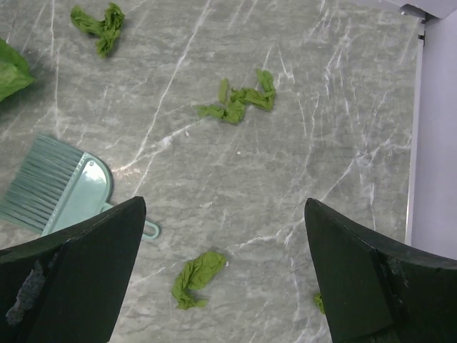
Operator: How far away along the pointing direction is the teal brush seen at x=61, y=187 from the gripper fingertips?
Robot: 13.4 centimeters.
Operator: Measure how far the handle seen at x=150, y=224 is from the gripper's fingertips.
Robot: 24.7 centimeters.
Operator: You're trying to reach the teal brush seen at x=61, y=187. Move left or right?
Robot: Left.
